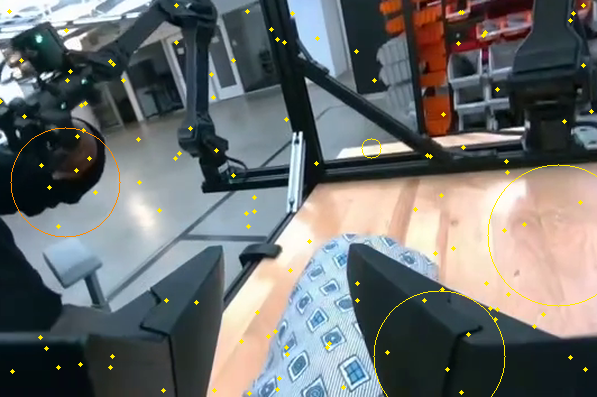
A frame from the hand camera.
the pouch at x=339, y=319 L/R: Right.
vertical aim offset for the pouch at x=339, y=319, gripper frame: 133 millimetres down.
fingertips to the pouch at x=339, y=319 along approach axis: 137 millimetres.
